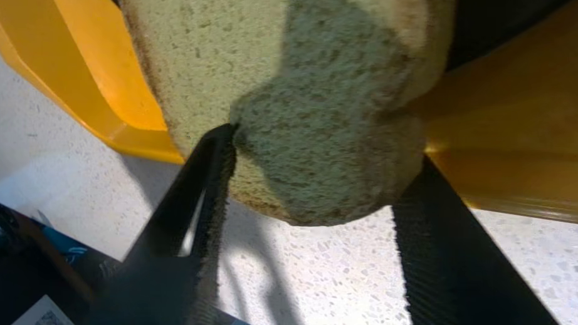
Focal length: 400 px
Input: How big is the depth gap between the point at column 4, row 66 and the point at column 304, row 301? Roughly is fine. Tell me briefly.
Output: Roughly 2 inches.
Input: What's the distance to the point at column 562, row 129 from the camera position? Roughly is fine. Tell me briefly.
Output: Depth: 4 inches.
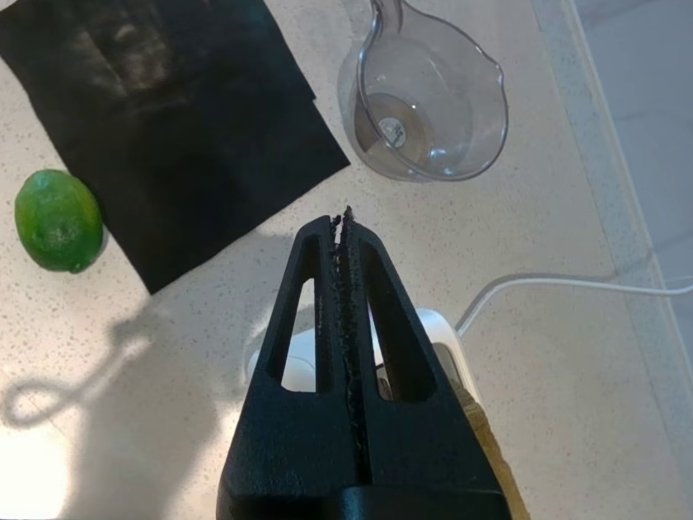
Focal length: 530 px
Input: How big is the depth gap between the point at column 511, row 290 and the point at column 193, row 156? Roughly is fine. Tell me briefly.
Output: Roughly 7 inches.
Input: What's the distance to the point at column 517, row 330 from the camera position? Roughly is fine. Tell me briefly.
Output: Depth: 25 inches.
